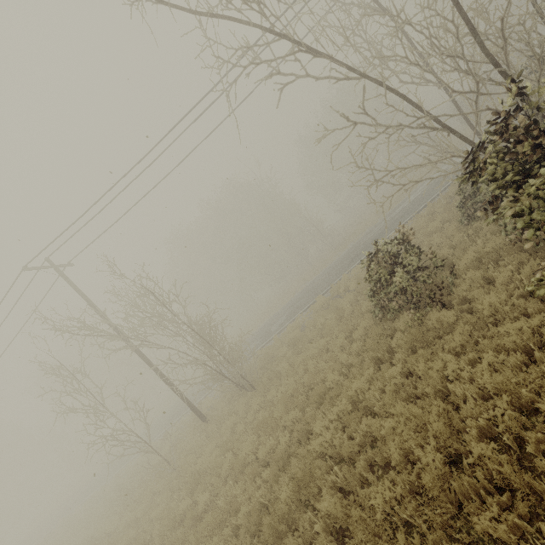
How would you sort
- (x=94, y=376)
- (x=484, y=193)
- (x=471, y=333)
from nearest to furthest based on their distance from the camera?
(x=471, y=333) → (x=484, y=193) → (x=94, y=376)

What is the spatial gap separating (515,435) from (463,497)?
3.95 feet

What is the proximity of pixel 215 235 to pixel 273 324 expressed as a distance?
76.4 ft

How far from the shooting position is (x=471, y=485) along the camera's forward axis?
3.81 meters

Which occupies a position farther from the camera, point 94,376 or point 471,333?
point 94,376

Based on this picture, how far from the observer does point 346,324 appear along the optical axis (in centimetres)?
1155

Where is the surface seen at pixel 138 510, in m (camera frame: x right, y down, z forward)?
(-5.93, 10.52, 12.05)

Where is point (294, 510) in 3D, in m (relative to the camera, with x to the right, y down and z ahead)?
(0.48, 5.22, 5.97)

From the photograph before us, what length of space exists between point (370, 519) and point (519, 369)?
3520 millimetres

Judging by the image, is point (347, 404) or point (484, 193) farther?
point (484, 193)

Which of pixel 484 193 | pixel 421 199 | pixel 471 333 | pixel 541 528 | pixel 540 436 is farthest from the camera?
pixel 421 199

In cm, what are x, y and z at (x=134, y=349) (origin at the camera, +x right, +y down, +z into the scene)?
(-676, 376, 1331)

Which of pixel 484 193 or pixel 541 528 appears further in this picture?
pixel 484 193

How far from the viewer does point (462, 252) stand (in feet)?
29.2

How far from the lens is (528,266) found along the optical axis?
5992mm

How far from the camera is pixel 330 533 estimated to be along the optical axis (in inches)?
201

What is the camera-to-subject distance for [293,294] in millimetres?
28297

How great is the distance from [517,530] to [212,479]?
8953 millimetres

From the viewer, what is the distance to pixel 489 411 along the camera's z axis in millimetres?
4180

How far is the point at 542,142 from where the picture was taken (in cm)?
434

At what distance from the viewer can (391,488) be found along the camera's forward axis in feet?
14.6
